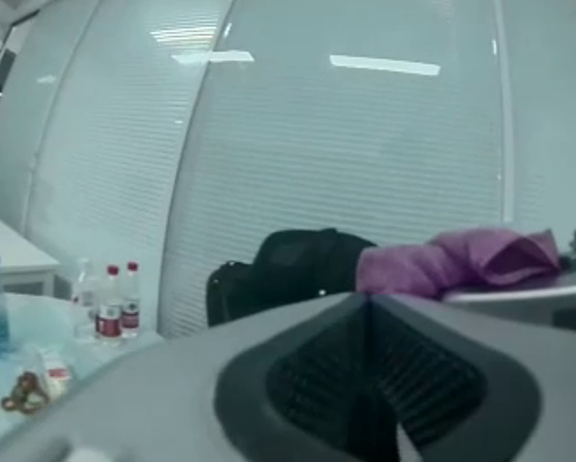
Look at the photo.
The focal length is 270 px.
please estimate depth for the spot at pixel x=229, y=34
95.0 centimetres
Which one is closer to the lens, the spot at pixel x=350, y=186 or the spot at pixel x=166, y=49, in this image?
the spot at pixel x=350, y=186
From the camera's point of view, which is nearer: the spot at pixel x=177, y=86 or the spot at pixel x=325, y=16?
the spot at pixel x=325, y=16
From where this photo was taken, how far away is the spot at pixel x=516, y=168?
64.2 centimetres
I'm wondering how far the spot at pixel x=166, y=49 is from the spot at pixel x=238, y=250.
97.3 centimetres
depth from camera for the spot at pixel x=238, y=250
93.8 centimetres
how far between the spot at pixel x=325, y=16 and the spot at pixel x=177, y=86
67.7 centimetres
